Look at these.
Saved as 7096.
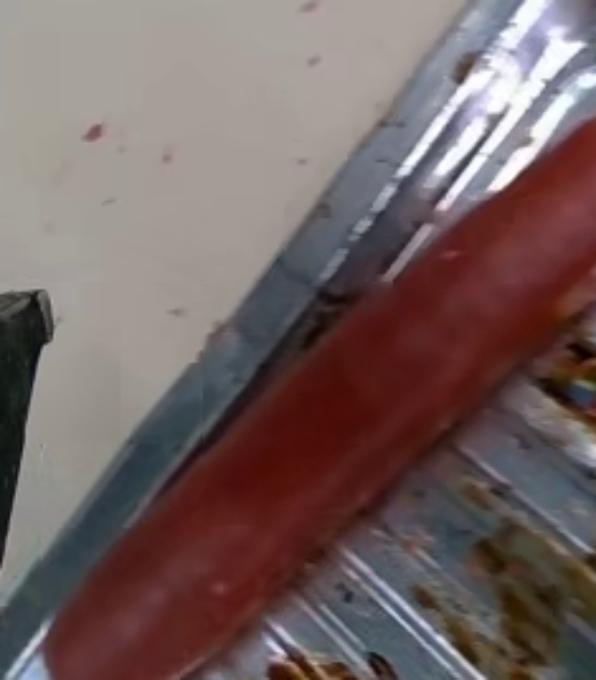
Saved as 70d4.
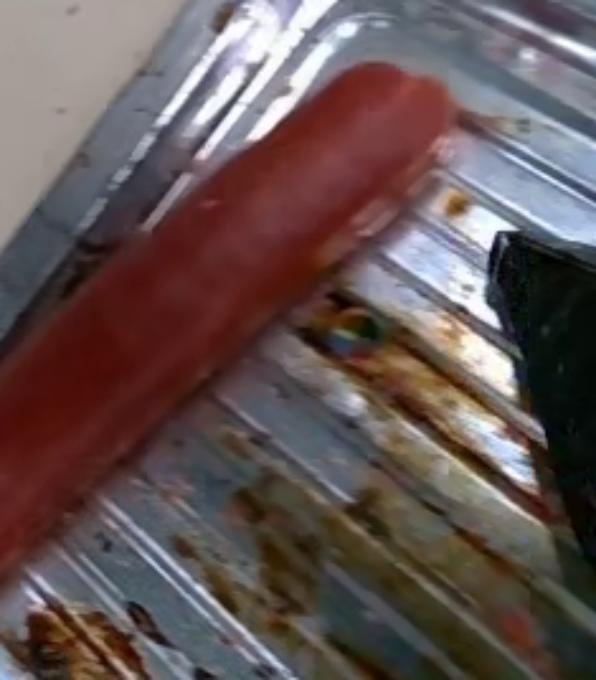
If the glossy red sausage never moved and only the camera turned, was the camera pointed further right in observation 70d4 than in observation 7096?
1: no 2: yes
2
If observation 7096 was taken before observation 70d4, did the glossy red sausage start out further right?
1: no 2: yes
2
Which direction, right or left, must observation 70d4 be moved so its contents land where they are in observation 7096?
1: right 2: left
1
